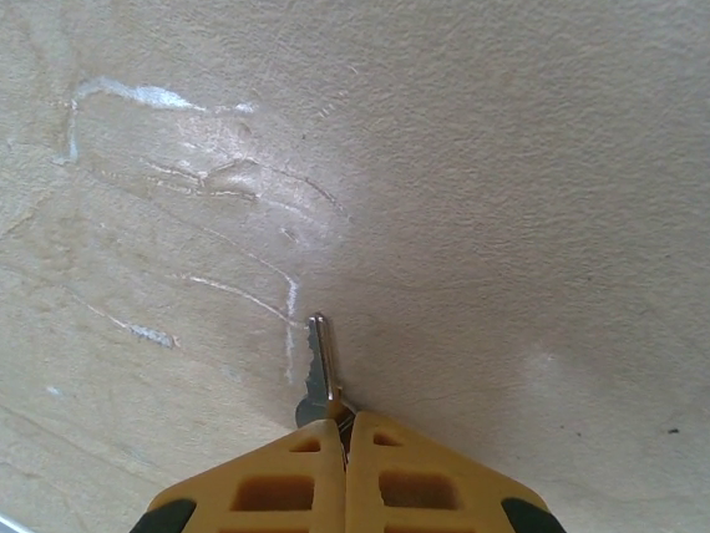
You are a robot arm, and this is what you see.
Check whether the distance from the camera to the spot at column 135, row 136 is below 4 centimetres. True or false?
False.
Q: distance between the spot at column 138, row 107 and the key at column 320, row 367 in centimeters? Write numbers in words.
Five centimetres.
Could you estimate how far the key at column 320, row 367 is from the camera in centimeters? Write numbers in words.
Nine centimetres.
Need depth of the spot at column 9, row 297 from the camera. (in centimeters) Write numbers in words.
Ten centimetres.
